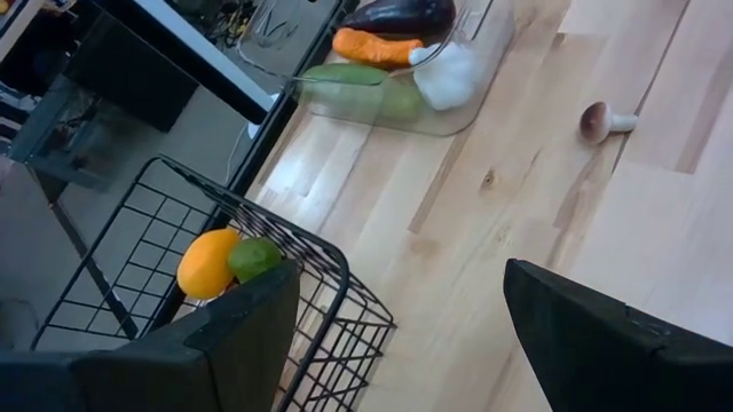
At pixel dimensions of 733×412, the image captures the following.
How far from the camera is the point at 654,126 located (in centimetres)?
26.6

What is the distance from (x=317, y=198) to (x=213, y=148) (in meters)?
1.94

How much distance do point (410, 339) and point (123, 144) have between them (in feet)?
10.31

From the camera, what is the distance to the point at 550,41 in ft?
1.10

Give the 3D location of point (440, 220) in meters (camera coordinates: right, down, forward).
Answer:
(0.061, 0.009, 0.321)

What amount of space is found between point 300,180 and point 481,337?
0.840 ft

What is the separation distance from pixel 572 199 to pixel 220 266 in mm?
326

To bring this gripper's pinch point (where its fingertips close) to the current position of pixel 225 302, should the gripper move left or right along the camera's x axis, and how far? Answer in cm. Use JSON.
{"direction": "left", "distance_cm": 4.0}

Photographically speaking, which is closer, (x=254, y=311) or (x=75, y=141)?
(x=254, y=311)

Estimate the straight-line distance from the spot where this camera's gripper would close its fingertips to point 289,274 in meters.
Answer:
0.03

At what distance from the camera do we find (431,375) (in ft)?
0.91

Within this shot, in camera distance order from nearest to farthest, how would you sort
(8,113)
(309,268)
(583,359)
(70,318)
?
(583,359), (309,268), (70,318), (8,113)

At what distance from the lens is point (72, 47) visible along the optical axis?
240.9 centimetres

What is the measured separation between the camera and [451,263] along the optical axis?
0.989 ft

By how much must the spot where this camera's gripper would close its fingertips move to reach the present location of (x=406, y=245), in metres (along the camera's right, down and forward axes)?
(0.022, 0.013, 0.218)

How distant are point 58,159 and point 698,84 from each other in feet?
10.75

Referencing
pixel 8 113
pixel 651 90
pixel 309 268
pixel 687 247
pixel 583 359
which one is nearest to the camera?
pixel 583 359

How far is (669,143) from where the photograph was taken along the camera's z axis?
0.26 meters

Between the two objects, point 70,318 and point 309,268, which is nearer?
point 309,268

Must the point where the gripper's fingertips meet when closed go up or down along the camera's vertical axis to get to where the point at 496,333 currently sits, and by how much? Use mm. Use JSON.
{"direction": "down", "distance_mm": 70}

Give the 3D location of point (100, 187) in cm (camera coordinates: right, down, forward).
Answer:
(-195.4, -16.1, 266.1)

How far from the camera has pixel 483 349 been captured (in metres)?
0.27

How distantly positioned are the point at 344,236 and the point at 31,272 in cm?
337.9

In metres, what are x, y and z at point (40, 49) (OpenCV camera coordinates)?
(-2.087, -1.013, 2.329)

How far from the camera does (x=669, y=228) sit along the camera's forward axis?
0.784 ft

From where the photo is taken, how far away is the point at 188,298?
43.9cm
